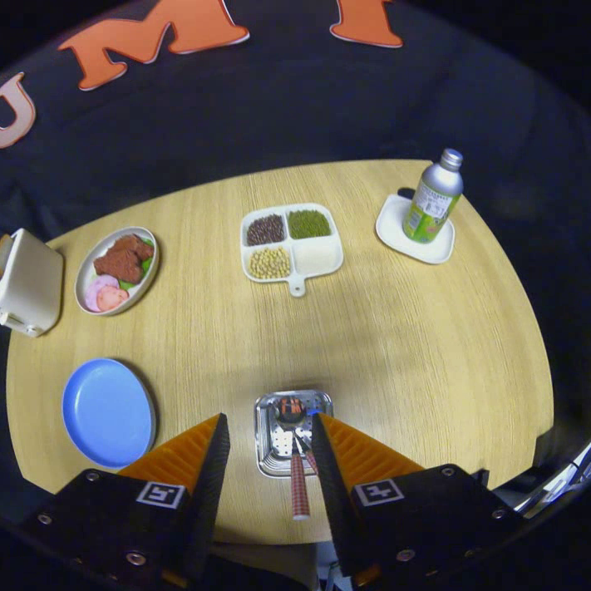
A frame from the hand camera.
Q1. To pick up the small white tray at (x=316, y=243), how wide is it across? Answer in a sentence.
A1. Edge to edge, the small white tray at (x=316, y=243) spans 15.5cm.

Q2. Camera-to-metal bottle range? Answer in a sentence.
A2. Seen from the camera, the metal bottle lies at a depth of 26.1cm.

